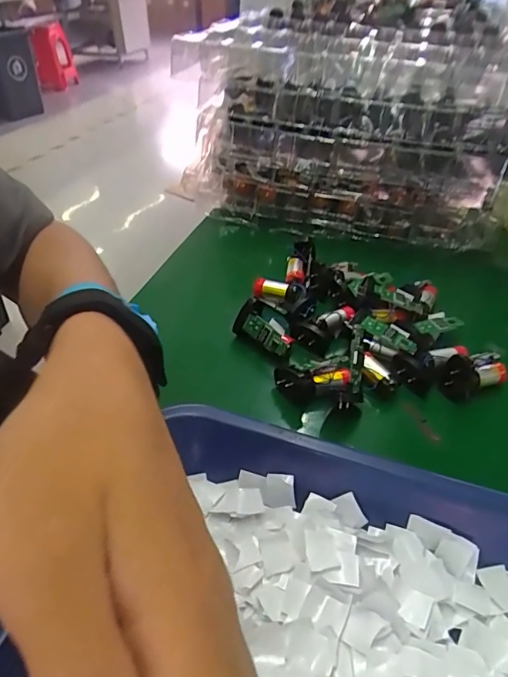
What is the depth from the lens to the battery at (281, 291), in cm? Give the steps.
Edges: (252, 287), (304, 295)
Actual size parallel to the image plane ≈ 4.4 cm
Apparent size = sqrt((304 - 252)^2 + (295 - 287)^2) = 53 px
Focal length ≈ 480 px
Distance = focal length * actual size / apparent size = 480 * 4.4 / 53 = 39.8 cm
